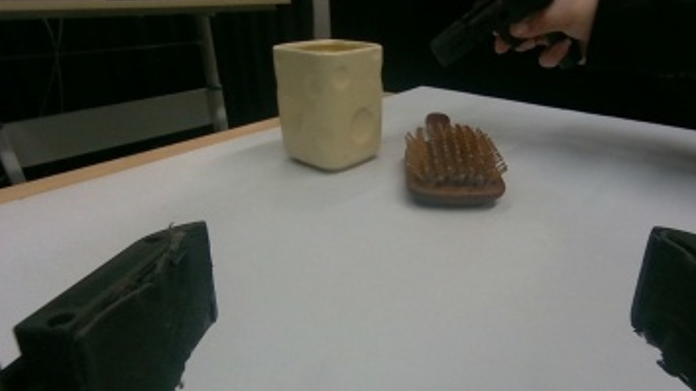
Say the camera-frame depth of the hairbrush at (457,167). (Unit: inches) approximately 13.7 inches
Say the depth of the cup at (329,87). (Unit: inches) approximately 14.5 inches
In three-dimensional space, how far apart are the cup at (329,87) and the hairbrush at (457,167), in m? approximately 0.130 metres
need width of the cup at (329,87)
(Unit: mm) approximately 96 millimetres
